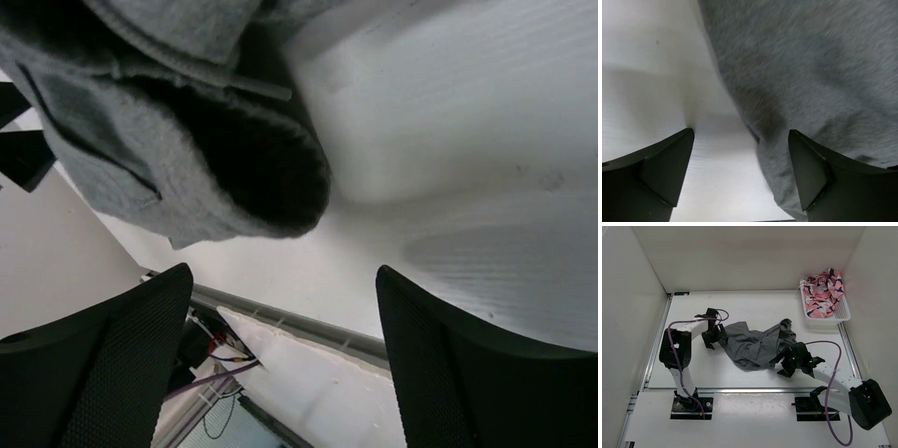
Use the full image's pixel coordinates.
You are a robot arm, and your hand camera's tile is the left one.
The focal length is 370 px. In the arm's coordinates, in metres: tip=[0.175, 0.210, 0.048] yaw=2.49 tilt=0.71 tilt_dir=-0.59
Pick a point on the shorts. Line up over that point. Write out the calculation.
Shorts: at (187, 140)
Where the gripper would land: (338, 218)
Offset right in the picture ≈ -0.035 m
Offset up in the picture ≈ 0.051 m
Picture right, in the arm's axes = (cos(yaw), sin(yaw)) = (cos(2.49), sin(2.49)) = (-0.795, 0.606)
Picture up, in the arm's axes = (-sin(yaw), cos(yaw)) = (-0.606, -0.795)
Move = offset right * picture right + offset up * picture up = -0.035 * (-0.795, 0.606) + 0.051 * (-0.606, -0.795) = (-0.003, -0.062) m
Target = tip + move = (0.175, 0.210) + (-0.003, -0.062) = (0.172, 0.148) m
Length of the move = sqrt((-0.003)^2 + (-0.062)^2) = 0.062 m
Lined up before moving (within 0.02 m)? 0.062 >= 0.02, so no
